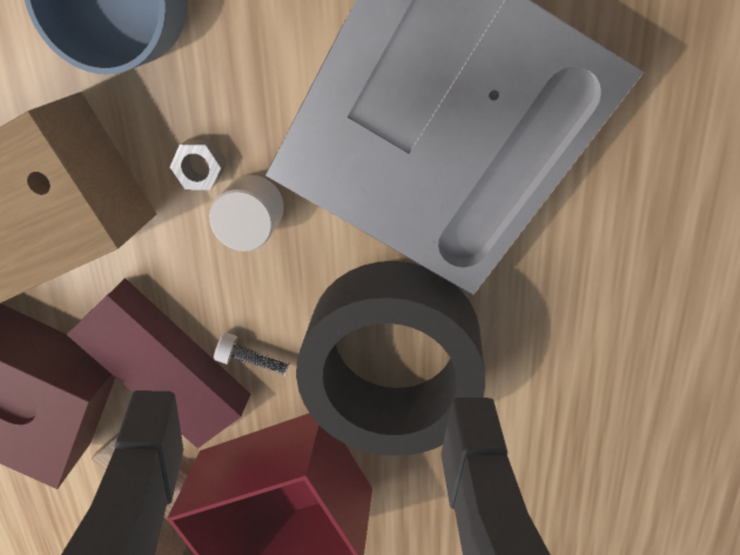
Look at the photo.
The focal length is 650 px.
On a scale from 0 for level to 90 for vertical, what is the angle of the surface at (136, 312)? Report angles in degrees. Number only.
89
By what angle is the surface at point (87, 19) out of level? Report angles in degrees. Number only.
0
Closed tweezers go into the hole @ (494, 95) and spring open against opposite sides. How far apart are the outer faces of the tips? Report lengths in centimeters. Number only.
0.5
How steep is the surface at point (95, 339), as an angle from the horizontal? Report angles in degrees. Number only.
0
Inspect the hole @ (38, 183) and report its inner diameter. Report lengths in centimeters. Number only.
1.3
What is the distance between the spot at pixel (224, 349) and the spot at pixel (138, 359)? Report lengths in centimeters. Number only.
5.7
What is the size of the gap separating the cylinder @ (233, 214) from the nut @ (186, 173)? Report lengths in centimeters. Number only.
0.6
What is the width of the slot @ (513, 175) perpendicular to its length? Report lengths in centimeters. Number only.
2.6
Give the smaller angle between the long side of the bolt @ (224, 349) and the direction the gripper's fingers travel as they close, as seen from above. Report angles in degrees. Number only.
16
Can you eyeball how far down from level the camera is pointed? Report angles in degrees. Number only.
64
